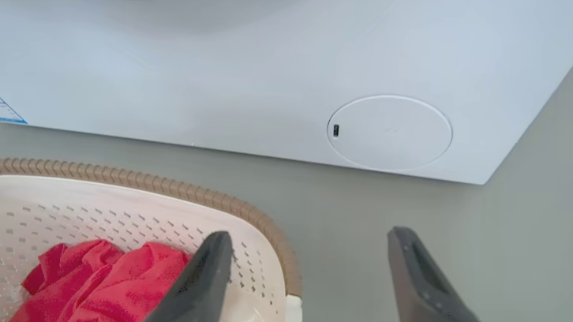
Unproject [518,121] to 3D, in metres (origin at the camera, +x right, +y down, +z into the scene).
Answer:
(0.166, -0.028, 0.268)

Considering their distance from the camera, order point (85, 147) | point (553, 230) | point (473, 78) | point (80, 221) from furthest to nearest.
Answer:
point (85, 147) > point (553, 230) > point (80, 221) > point (473, 78)

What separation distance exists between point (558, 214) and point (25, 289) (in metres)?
0.522

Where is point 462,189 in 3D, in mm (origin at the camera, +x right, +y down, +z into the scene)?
(192, 32, 412)

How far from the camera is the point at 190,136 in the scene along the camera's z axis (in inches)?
15.14

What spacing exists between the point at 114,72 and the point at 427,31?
0.238 metres

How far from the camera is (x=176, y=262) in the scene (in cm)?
29.2

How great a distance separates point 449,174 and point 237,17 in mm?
234

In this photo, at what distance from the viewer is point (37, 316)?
30.4 centimetres

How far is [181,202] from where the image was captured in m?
0.264

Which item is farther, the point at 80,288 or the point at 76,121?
the point at 76,121

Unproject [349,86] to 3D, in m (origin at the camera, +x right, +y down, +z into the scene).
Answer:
(0.044, -0.052, 0.271)

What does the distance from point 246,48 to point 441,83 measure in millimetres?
130

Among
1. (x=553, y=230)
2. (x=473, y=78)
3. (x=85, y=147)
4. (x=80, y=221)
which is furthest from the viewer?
(x=85, y=147)

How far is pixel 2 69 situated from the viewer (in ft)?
1.137

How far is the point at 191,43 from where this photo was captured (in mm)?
265

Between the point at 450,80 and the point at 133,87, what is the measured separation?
0.247 meters

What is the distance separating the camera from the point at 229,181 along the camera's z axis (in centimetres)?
43.7

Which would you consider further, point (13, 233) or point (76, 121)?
point (76, 121)

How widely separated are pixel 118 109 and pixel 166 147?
10.9cm

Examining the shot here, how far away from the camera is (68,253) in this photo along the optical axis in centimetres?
32.0

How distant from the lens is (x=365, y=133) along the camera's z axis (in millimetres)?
318

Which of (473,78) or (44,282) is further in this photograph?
(44,282)
